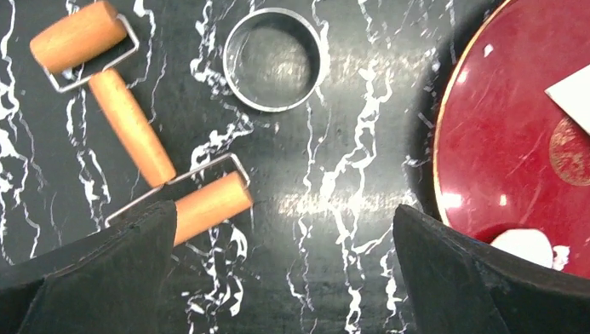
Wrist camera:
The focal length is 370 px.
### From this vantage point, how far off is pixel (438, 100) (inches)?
Pixel (438, 100) sits about 12.0 in away.

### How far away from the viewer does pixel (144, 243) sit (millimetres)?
I'd estimate 117 mm.

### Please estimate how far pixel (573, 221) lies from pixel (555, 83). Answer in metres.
About 0.124 m apart.

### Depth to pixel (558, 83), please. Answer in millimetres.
309 mm.

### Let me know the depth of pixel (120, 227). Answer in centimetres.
The depth is 11.1 cm.

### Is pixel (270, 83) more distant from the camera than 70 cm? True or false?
false

